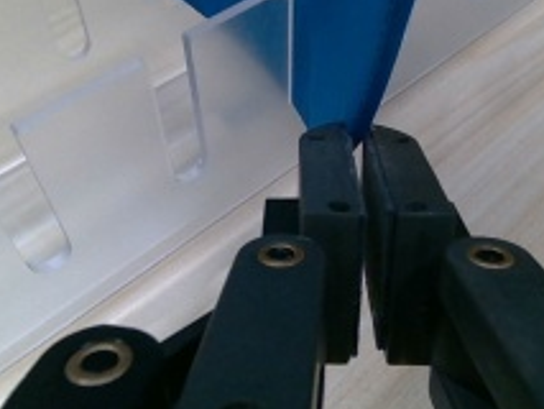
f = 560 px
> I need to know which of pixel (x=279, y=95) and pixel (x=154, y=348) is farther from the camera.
Pixel (x=279, y=95)
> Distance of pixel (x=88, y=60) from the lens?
180 mm
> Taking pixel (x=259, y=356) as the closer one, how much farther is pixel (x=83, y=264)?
83 mm
